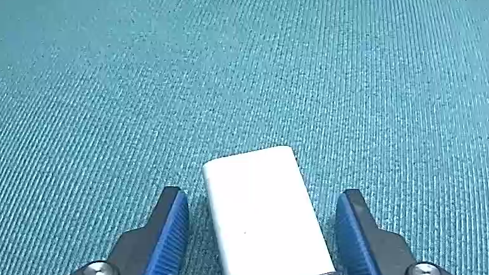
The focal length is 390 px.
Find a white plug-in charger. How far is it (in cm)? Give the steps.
Pixel: (269, 224)
Edge pixels: (219, 258), (323, 236)
Span in the image = √((323 - 219)² + (258 - 236)²) = 106 px
Actual span ≈ 2.8 cm
Distance = focal length × actual span / span in the image = 390 × 2.8 / 106 = 10.3 cm
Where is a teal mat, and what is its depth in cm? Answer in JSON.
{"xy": [259, 21], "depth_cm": 18.2}
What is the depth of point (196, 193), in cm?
12.9
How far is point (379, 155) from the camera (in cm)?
13.8
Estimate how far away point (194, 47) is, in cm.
17.1
